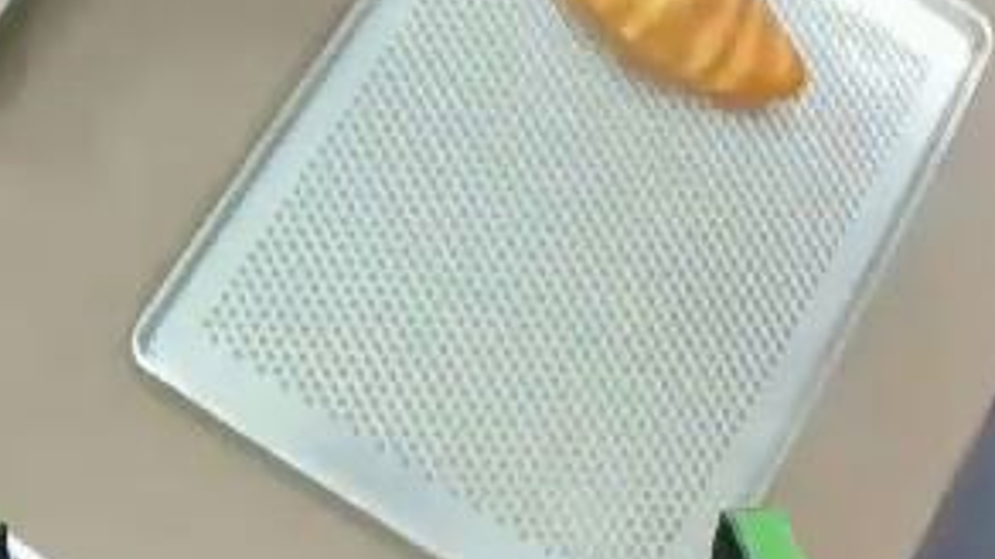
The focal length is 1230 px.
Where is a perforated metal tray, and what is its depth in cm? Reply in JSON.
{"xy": [526, 298], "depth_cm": 61.1}
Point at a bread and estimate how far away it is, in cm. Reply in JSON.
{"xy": [683, 11], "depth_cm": 59.3}
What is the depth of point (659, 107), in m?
0.631
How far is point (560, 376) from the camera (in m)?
0.603
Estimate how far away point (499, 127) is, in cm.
62.8
